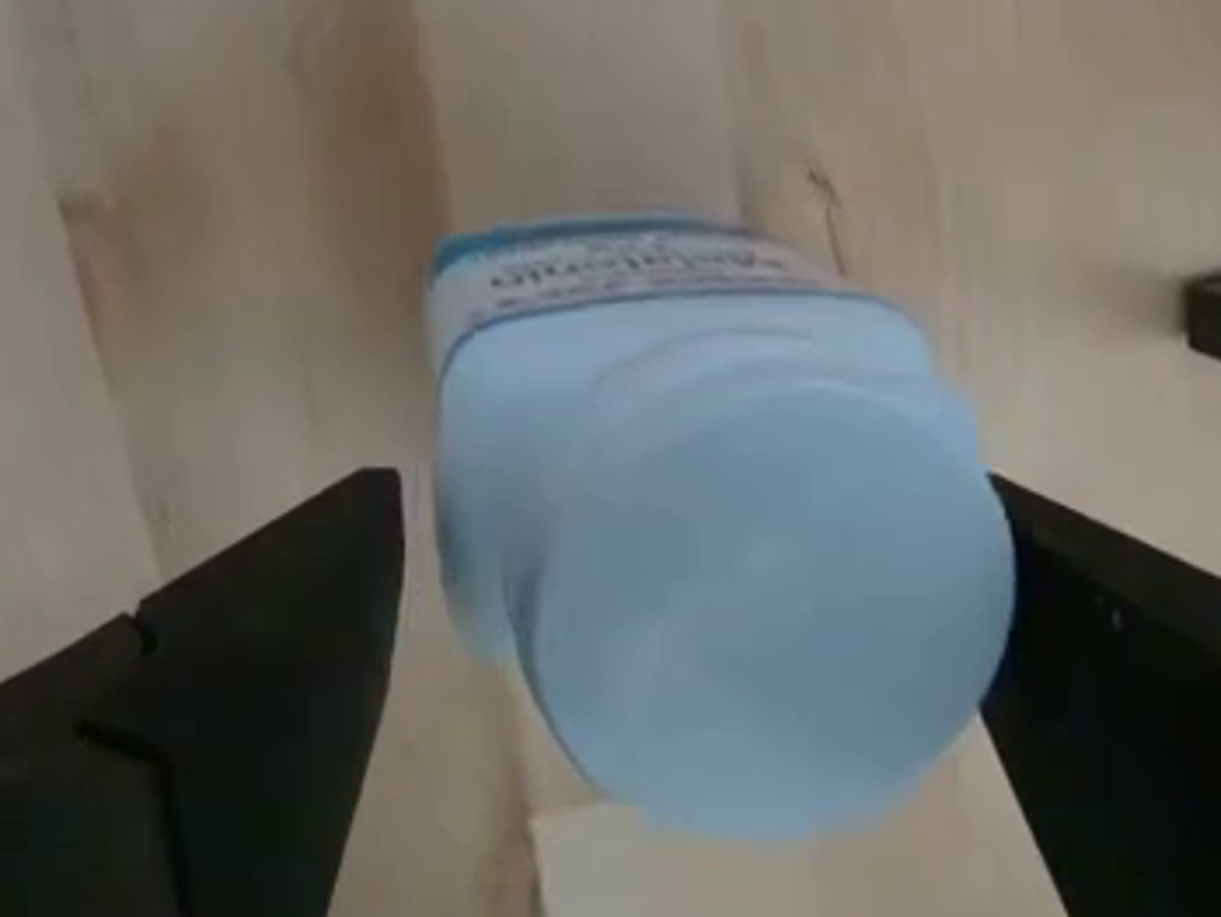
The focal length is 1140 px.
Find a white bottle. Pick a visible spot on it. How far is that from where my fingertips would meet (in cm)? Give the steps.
Where the fingertips would meet: pixel (685, 510), depth ≈ 10.9 cm
White bottle: pixel (730, 538), depth ≈ 8.6 cm
Ahead = object depth - fingertip depth = 8.6 - 10.9 = -2.3 cm
Right of the fingertips ≈ 0.1 cm
Down from the fingertips ≈ -0.2 cm
Total distance = √(ahead² + right² + down²) = √((-2.3)² + 0.1² + (-0.2)²) = 2.3 cm
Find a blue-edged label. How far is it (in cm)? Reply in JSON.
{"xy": [511, 273], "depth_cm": 12.8}
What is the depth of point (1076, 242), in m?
0.173
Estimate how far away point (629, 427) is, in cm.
8.8
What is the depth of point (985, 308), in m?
0.173
